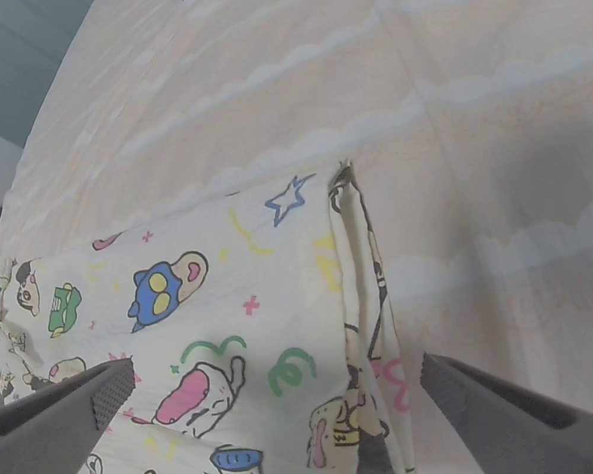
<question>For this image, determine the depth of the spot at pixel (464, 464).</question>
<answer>8.6 centimetres</answer>
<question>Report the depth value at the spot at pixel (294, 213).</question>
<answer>12.9 centimetres</answer>
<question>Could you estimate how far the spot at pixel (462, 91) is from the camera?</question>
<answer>12.4 centimetres</answer>
